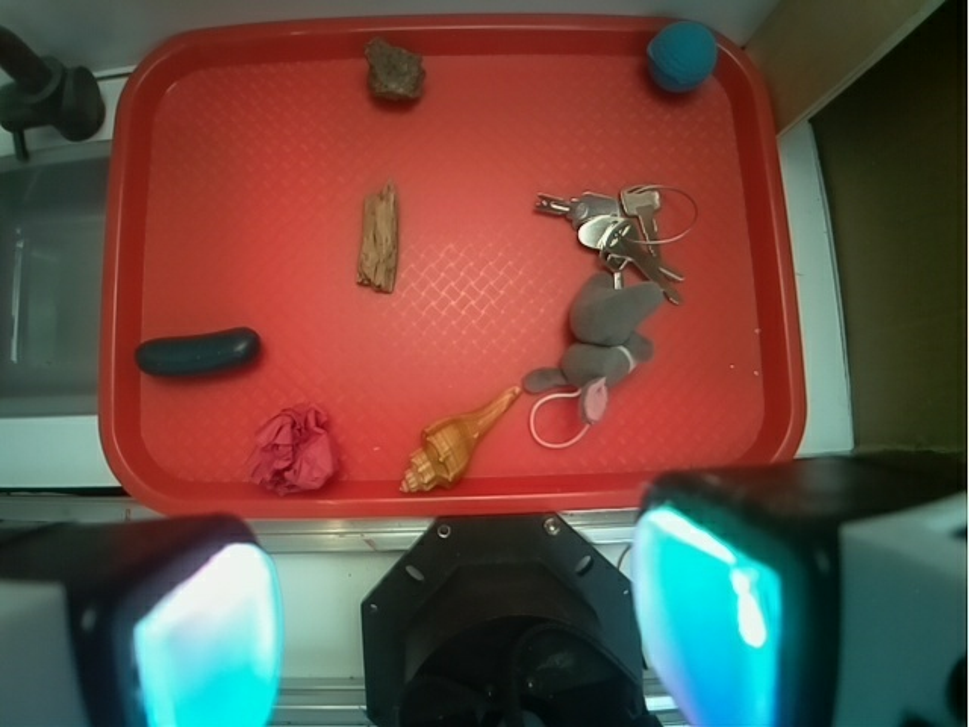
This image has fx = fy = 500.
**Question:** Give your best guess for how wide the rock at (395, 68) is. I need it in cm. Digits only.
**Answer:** 3.3

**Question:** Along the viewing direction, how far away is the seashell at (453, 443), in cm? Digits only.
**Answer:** 27.2

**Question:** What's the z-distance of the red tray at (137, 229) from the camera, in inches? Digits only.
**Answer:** 11.7

